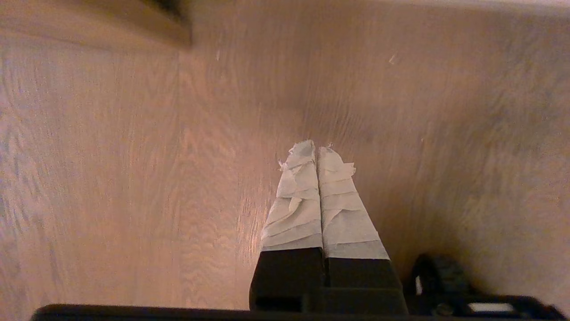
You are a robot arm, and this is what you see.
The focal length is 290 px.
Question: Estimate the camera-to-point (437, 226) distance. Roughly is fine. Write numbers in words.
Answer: Seventy centimetres.

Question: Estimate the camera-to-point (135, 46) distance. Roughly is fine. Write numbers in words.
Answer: Fifty-two centimetres.

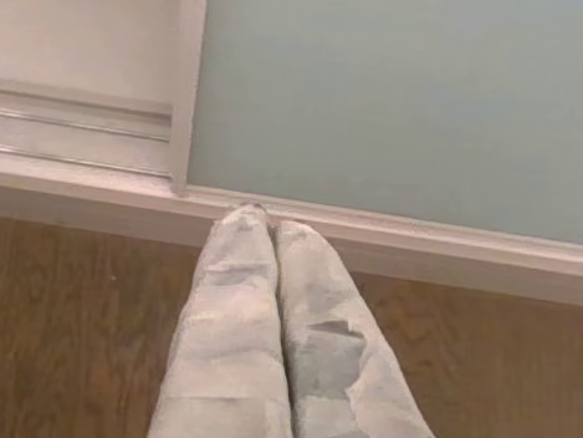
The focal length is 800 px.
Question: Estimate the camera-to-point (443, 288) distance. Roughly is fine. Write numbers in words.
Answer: Eighty-six centimetres.

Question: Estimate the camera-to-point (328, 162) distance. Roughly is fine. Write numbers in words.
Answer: Seventy-one centimetres.

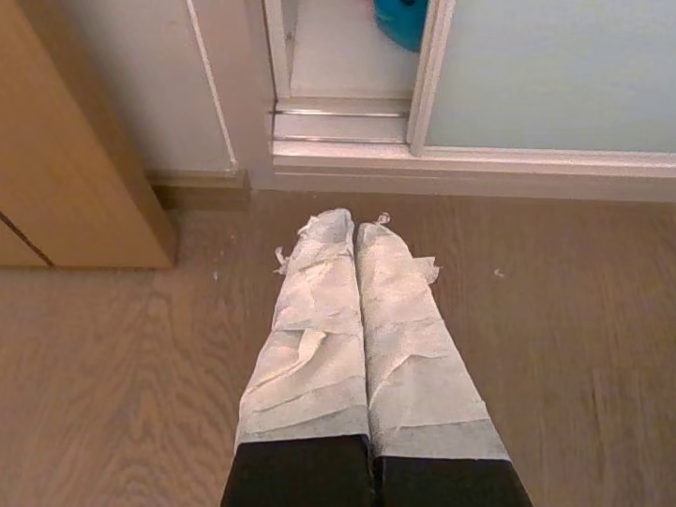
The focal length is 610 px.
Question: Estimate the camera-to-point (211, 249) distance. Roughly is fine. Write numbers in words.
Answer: Eighty-one centimetres.

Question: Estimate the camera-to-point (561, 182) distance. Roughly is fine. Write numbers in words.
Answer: Eighty-two centimetres.

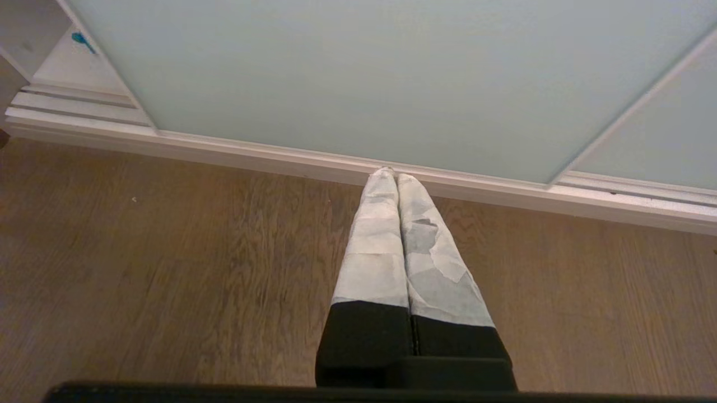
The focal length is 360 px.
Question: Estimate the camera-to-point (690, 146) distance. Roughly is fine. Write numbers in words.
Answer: Sixty-two centimetres.

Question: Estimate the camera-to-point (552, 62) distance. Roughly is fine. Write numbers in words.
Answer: Forty-nine centimetres.

